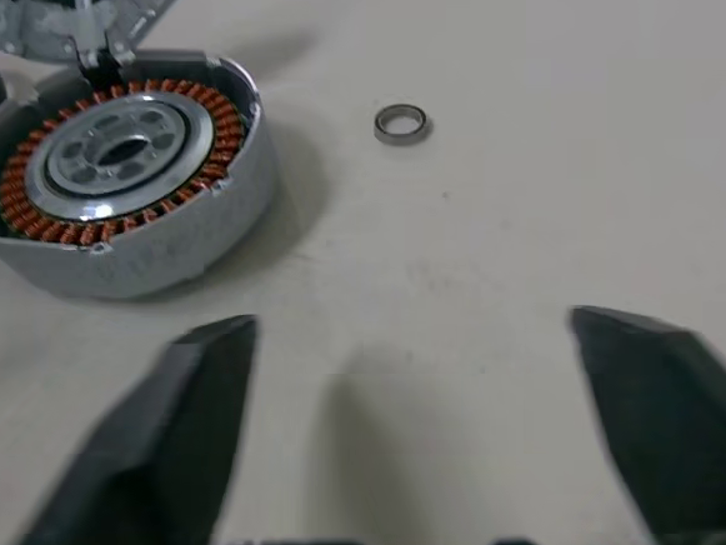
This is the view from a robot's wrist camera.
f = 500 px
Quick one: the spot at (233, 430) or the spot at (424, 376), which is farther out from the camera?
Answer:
Farther: the spot at (424, 376)
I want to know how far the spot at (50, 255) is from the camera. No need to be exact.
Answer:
I'd say 13 cm.
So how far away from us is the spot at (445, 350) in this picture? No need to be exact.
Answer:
Roughly 14 cm from the viewpoint.
